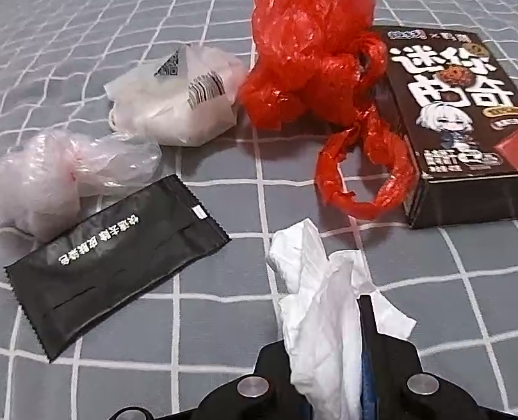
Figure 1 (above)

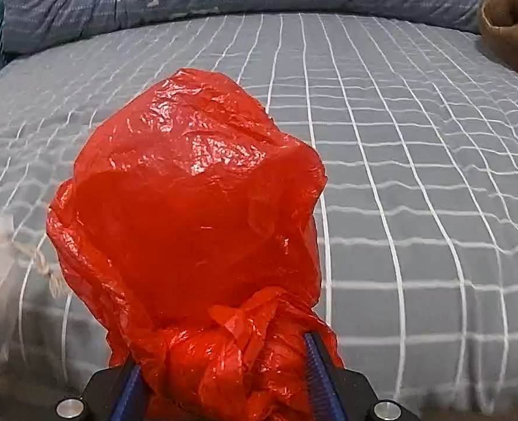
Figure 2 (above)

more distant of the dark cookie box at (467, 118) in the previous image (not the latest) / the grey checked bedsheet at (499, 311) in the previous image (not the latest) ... the dark cookie box
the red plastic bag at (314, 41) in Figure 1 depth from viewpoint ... 0.20 metres
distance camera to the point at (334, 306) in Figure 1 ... 0.10 metres
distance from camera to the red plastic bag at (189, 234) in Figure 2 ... 0.10 metres
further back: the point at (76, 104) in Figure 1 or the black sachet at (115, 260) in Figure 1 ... the point at (76, 104) in Figure 1
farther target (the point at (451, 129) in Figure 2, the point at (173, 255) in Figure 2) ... the point at (451, 129) in Figure 2
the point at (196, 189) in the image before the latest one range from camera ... 0.23 metres
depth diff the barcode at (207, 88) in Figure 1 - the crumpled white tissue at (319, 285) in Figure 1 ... 0.11 metres
